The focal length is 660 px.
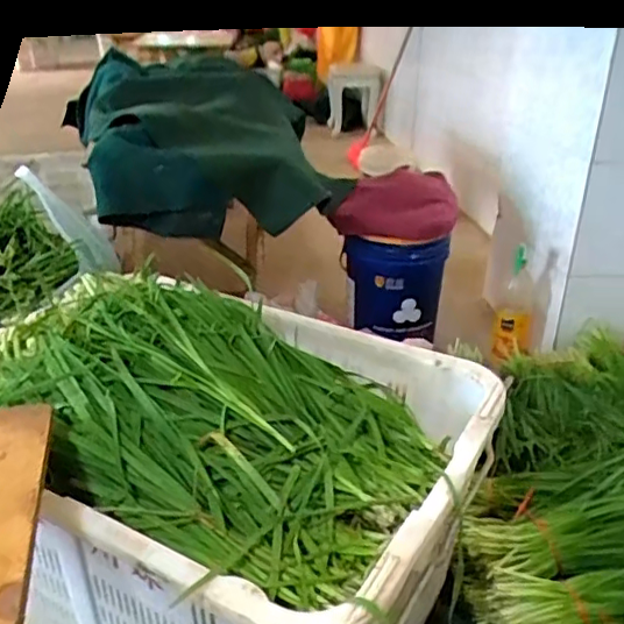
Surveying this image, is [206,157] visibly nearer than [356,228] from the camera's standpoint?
Yes

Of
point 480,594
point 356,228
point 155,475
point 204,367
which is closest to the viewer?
point 155,475

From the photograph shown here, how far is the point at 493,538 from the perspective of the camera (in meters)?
1.05

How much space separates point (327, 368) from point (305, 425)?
0.16 m

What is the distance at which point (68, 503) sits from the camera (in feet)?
2.09

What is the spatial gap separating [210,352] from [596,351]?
4.248ft

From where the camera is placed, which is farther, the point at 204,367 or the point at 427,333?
the point at 427,333

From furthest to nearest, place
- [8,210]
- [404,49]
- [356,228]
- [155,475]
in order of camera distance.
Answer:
[404,49]
[356,228]
[8,210]
[155,475]

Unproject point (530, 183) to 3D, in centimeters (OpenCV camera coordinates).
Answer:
(62.6, -36.9, 190.0)

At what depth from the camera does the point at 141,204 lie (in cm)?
148.9

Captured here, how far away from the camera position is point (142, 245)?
5.843 ft

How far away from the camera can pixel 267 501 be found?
66.9 cm

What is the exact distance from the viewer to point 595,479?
1244 millimetres

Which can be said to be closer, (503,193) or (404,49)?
(503,193)

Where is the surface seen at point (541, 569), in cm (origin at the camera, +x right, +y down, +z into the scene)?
(35.1, 39.4, 101.2)

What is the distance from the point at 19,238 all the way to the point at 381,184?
831mm

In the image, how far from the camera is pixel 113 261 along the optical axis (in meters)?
1.45

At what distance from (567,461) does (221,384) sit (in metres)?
0.85

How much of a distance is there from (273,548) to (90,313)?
0.37 meters

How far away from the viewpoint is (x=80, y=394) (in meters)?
0.72

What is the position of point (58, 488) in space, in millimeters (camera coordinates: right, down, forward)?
(-260, 181, 681)

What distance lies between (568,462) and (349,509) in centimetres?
77.9

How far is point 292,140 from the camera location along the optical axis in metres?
1.63
